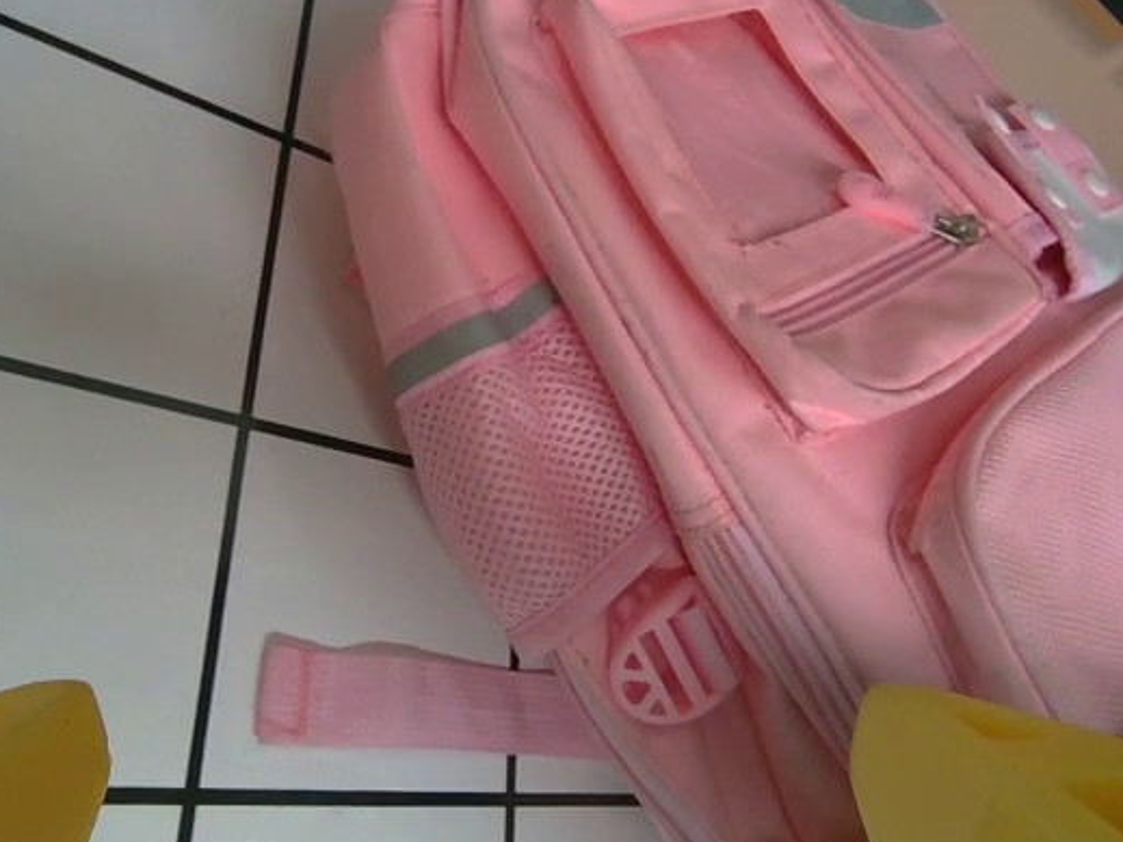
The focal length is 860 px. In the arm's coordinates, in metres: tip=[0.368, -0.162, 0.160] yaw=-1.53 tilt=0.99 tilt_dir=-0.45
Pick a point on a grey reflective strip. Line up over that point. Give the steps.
Grey reflective strip: at (461, 338)
Where the gripper would land: (120, 733)
Offset right in the picture ≈ 0.054 m
Offset up in the picture ≈ 0.096 m
Picture right, in the arm's axes = (cos(yaw), sin(yaw)) = (cos(-1.53), sin(-1.53)) = (0.041, -0.999)
Picture up, in the arm's axes = (-sin(yaw), cos(yaw)) = (0.999, 0.041)
Move = offset right × picture right + offset up × picture up = 0.054 × (0.041, -0.999) + 0.096 × (0.999, 0.041) = (0.098, -0.050) m
Goal = tip + move = (0.368, -0.162) + (0.098, -0.050) = (0.466, -0.212) m
Distance to move = √(0.098² + (-0.050)²) = 0.110 m
Lined up to begin with (within 0.02 m)? 0.110 ≥ 0.02, so no
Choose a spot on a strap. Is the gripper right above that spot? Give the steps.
Strap: at (407, 685)
Where the gripper would land: (120, 733)
Offset right in the picture ≈ 0.079 m
Offset up in the picture ≈ 0.015 m
Picture right, in the arm's axes = (cos(yaw), sin(yaw)) = (cos(-1.53), sin(-1.53)) = (0.041, -0.999)
Picture up, in the arm's axes = (-sin(yaw), cos(yaw)) = (0.999, 0.041)
Move = offset right × picture right + offset up × picture up = 0.079 × (0.041, -0.999) + 0.015 × (0.999, 0.041) = (0.018, -0.078) m
Goal = tip + move = (0.368, -0.162) + (0.018, -0.078) = (0.386, -0.240) m
Distance to move = √(0.018² + (-0.078)²) = 0.080 m
Lined up (within 0.02 m)? 0.080 ≥ 0.02, so no
